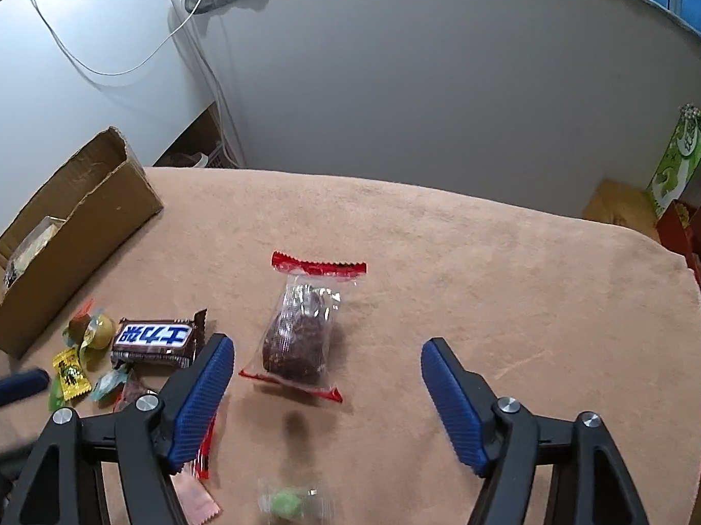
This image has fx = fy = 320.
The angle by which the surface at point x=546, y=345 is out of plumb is 90°.
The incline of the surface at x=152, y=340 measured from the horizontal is 7°.
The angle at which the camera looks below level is 56°.
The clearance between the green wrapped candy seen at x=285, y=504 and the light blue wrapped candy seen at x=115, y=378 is 12 centimetres.
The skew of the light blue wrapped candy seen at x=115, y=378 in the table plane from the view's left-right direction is 24°.
